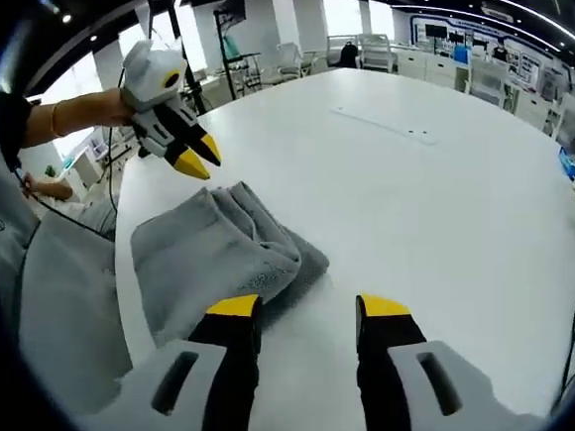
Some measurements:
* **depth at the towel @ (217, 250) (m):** 0.196
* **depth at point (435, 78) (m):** 1.569
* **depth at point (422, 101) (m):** 0.458
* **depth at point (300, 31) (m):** 3.013
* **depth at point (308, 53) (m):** 2.935
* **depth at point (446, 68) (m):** 1.373
